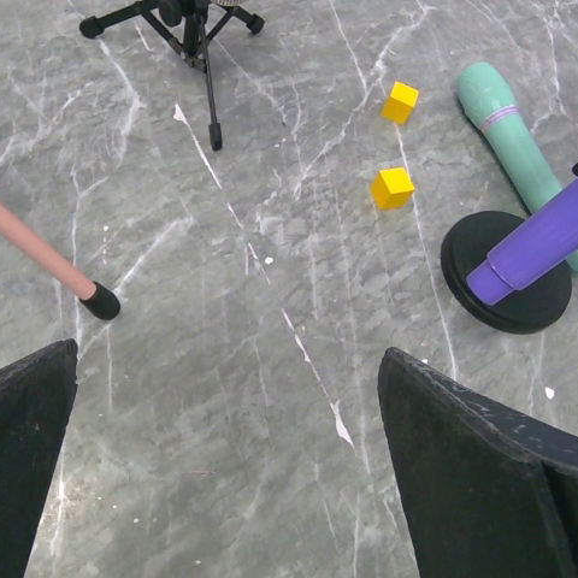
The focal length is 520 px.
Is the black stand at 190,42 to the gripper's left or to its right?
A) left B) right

A

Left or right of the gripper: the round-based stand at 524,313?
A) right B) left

A

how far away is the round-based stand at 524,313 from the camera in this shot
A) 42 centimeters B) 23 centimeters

A

